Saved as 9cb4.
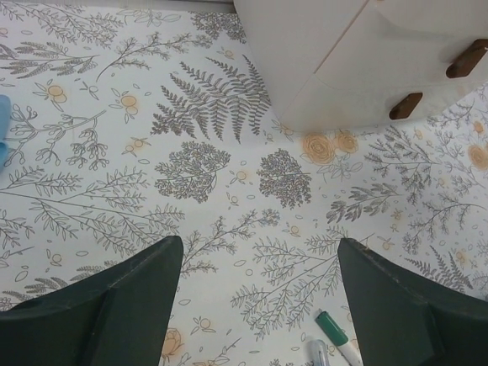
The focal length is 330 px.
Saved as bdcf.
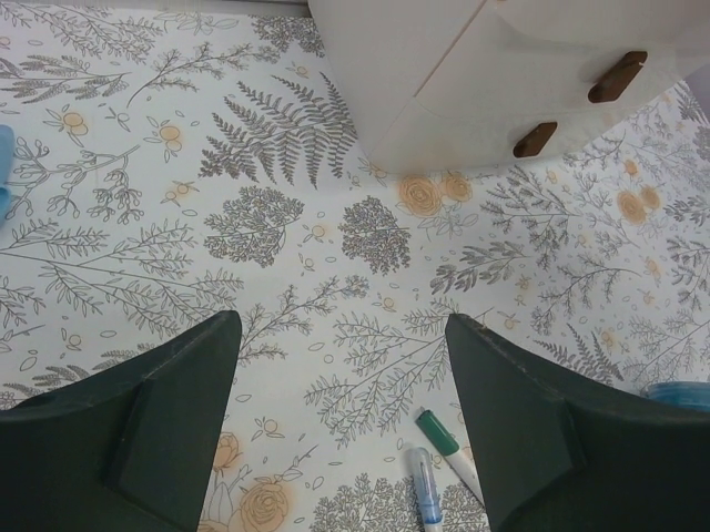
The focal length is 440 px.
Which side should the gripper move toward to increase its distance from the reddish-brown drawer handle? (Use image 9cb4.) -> left
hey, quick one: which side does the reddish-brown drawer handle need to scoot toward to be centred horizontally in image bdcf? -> left
